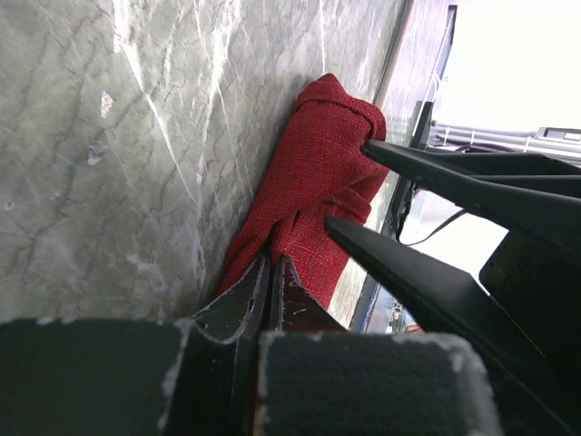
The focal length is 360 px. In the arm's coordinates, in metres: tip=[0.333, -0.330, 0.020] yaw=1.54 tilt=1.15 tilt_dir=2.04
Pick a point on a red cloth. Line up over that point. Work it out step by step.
Red cloth: pixel (320, 177)
Spot straight below the gripper: (275, 262)
Gap right in the image ≈ 0.013 m
Gap up in the image ≈ 0.035 m
Image right, in the arm's axes = (cos(yaw), sin(yaw)) = (cos(1.54), sin(1.54)) = (0.031, 1.000)
Image up, in the arm's axes = (-sin(yaw), cos(yaw)) = (-1.000, 0.031)
Move = gap right × image right + gap up × image up = 0.013 × (0.031, 1.000) + 0.035 × (-1.000, 0.031) = (-0.035, 0.014) m
New position = tip + move = (0.333, -0.330) + (-0.035, 0.014) = (0.298, -0.316) m
Length of the move = √((-0.035)² + 0.014²) = 0.038 m
Lined up before moving (within 0.02 m)? 0.038 ≥ 0.02, so no
